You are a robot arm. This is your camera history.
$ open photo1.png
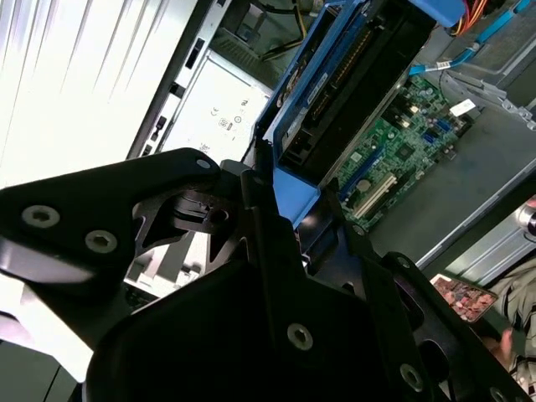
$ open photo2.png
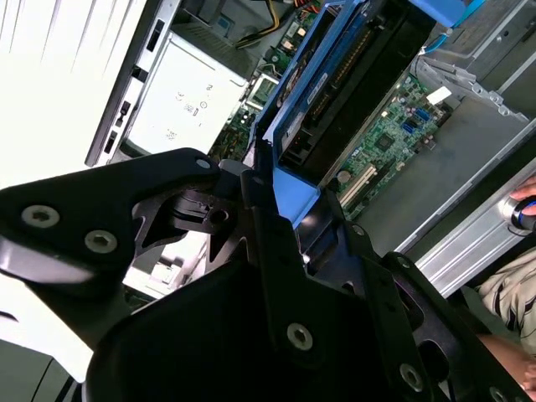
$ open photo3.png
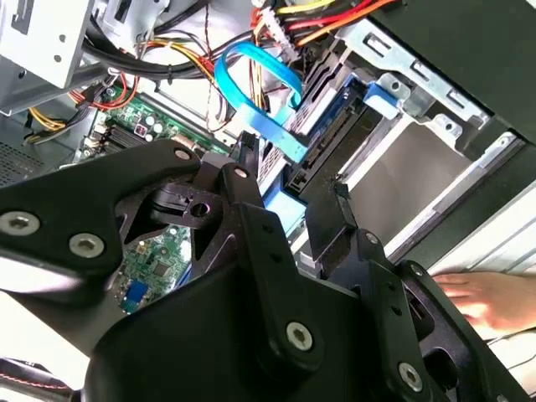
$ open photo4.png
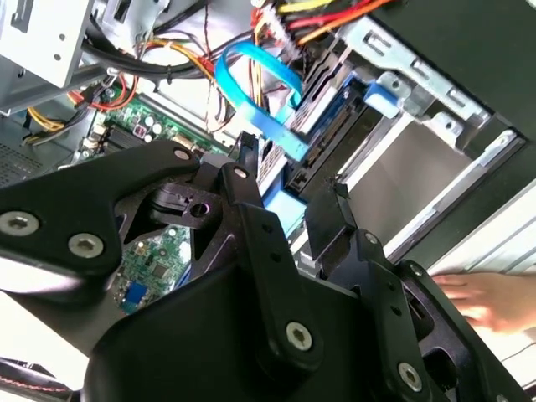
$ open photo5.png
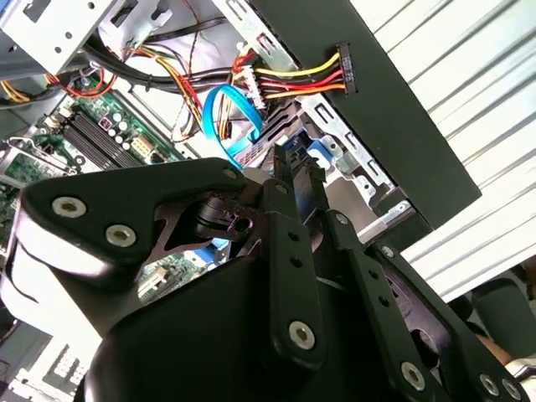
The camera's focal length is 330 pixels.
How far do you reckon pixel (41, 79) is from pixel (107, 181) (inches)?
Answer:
Around 13.2 inches, point to point.
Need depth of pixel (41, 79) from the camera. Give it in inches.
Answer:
I'd say 13.0 inches.
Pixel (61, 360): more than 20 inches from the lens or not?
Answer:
No
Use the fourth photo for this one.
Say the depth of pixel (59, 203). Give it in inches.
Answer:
About 2.7 inches from the camera.
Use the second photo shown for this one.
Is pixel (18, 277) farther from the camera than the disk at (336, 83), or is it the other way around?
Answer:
The disk at (336, 83) is more distant.
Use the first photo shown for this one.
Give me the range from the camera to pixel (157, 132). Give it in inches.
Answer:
Roughly 12.5 inches.
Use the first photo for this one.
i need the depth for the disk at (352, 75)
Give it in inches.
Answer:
I'd say 4.9 inches.
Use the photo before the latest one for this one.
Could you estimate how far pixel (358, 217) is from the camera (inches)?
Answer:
Close to 11.4 inches.
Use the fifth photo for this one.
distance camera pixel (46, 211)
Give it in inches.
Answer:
It's roughly 2.6 inches from the lens.
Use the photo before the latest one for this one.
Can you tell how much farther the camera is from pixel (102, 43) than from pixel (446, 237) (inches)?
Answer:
My estimate is 1.1 inches.
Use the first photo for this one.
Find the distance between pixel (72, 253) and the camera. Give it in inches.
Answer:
2.5 inches or so.
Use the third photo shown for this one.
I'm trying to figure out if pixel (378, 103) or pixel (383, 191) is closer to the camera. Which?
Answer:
The closer one is pixel (378, 103).
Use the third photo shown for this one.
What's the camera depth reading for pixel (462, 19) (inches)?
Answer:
Maybe 5.2 inches.
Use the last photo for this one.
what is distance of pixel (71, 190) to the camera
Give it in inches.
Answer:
It's 2.9 inches away.
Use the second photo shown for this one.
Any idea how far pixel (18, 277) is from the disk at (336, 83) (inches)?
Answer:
4.5 inches
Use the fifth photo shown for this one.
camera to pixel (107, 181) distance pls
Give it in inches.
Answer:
3.2 inches or so.
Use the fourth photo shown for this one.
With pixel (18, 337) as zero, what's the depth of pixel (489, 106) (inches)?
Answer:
About 3.5 inches.
